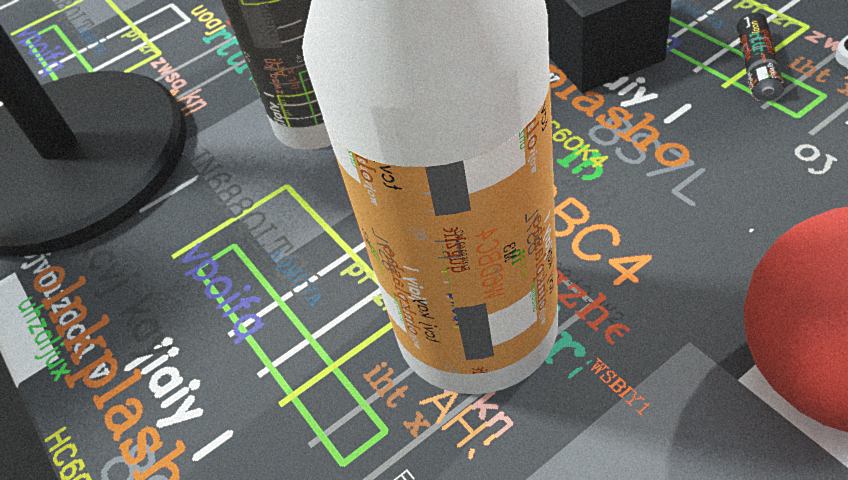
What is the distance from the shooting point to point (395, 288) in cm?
25.5

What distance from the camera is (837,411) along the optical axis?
23.3 cm

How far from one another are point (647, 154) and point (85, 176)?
10.59 inches

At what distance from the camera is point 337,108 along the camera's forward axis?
19.7cm

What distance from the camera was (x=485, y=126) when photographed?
0.194 m

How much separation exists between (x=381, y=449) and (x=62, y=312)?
0.165m

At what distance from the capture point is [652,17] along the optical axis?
1.212 feet

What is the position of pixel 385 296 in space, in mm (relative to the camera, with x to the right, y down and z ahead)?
(-13, 20, 271)

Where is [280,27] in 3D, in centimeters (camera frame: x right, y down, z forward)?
(-6.2, -9.1, 33.7)

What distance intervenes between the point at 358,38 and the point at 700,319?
184mm

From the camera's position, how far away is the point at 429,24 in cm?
17.7

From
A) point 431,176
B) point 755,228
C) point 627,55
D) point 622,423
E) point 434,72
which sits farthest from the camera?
point 627,55

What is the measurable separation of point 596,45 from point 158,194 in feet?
0.736

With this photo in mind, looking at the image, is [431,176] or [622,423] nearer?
[431,176]

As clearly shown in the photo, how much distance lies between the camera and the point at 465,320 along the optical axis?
25.5cm

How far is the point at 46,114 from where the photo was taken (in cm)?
38.0

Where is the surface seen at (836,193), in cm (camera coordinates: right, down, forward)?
(17.2, -1.9, 32.6)

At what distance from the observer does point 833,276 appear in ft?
0.748

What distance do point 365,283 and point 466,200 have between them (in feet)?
0.429

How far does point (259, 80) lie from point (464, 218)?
7.37 inches

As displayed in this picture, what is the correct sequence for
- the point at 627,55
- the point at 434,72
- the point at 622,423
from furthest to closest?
the point at 627,55, the point at 622,423, the point at 434,72

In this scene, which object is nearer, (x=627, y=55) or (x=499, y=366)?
(x=499, y=366)

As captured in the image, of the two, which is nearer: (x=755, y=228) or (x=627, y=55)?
(x=755, y=228)
